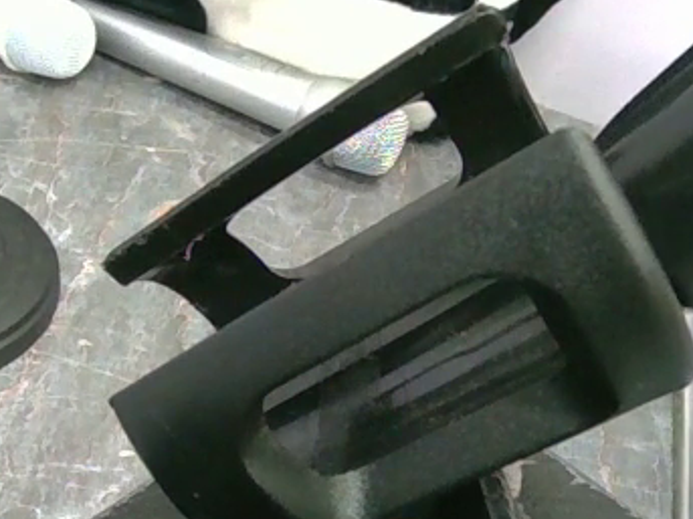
1. Tell me the distance between the silver mic near (281, 93) and the surface at (283, 443).
My estimate is 42.3 centimetres.
2. If I'm looking through this camera, how far away is the silver mic near (281, 93)?
48.7 centimetres, roughly.
3. Need the closer of the surface at (100, 289) and the surface at (629, 366) to the camera.
The surface at (629, 366) is the nearer one.
4. How far from the camera would you say the surface at (572, 402) is?
The surface at (572, 402) sits about 7.5 centimetres away.
5. How far is the surface at (477, 91) from where the picture was taken?
The depth is 8.1 centimetres.
6. What's the straight distance from the surface at (100, 289) over to the surface at (257, 435)?
I'd say 32.6 centimetres.
7. camera to the surface at (324, 499) distance pls
Depth: 8.0 centimetres.
8. Report the point-to-point distance between the surface at (572, 402) and the surface at (324, 499).
It's about 2.4 centimetres.
